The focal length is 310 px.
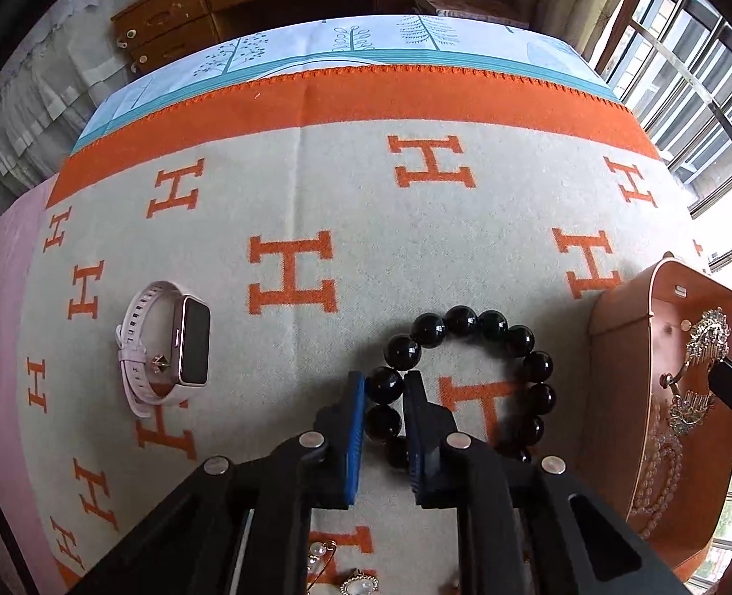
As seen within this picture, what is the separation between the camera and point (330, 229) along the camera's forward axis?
0.16 m

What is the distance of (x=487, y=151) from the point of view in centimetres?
17.5

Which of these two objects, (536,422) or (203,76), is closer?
(536,422)

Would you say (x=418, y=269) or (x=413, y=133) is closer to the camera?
(x=418, y=269)

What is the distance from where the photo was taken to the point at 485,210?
0.529ft

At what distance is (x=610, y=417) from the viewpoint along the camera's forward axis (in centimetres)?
10.5

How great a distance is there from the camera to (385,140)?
17.9 cm

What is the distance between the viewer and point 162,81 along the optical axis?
23.7 cm

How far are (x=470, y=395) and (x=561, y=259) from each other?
0.309 ft

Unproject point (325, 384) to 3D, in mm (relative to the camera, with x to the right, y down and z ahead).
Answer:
(-19, 40, 138)

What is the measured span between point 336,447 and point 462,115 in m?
0.22

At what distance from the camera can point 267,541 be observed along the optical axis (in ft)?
0.14

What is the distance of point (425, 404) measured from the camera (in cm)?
9.8

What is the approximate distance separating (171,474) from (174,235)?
142 mm

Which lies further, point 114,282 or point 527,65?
point 527,65

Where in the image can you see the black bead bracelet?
[460, 319]

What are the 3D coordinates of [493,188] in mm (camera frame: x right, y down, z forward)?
(75, -65, 165)

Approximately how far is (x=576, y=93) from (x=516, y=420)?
301mm

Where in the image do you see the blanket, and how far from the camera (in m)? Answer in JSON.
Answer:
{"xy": [330, 189], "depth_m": 0.169}
